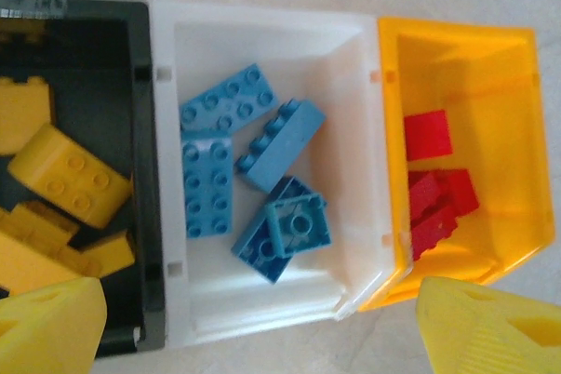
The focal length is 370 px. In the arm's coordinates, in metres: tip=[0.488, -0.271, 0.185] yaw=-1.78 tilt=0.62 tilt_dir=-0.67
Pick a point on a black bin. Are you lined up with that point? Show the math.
Black bin: pixel (147, 120)
Spot straight below the gripper: (191, 237)
Gap right in the image ≈ -0.027 m
Gap up in the image ≈ 0.060 m
Image right, in the arm's axes = (cos(yaw), sin(yaw)) = (cos(-1.78), sin(-1.78)) = (-0.208, -0.978)
Image up, in the arm's axes = (-sin(yaw), cos(yaw)) = (0.978, -0.208)
Move = gap right · image right + gap up · image up = -0.027 · (-0.208, -0.978) + 0.060 · (0.978, -0.208) = (0.064, 0.014) m
Goal = tip + move = (0.488, -0.271) + (0.064, 0.014) = (0.552, -0.257) m
Length of the move = √(0.064² + 0.014²) = 0.066 m
Lined up (within 0.02 m)? 0.066 ≥ 0.02, so no
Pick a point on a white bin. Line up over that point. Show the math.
White bin: pixel (263, 27)
Spot straight below the gripper: (191, 237)
Gap right in the image ≈ 0.028 m
Gap up in the image ≈ 0.110 m
Image right, in the arm's axes = (cos(yaw), sin(yaw)) = (cos(-1.78), sin(-1.78)) = (-0.208, -0.978)
Image up, in the arm's axes = (-sin(yaw), cos(yaw)) = (0.978, -0.208)
Move = gap right · image right + gap up · image up = 0.028 · (-0.208, -0.978) + 0.110 · (0.978, -0.208) = (0.102, -0.050) m
Goal = tip + move = (0.488, -0.271) + (0.102, -0.050) = (0.590, -0.321) m
Length of the move = √(0.102² + (-0.050)²) = 0.114 m
Lined up to begin with (within 0.02 m)? 0.114 ≥ 0.02, so no
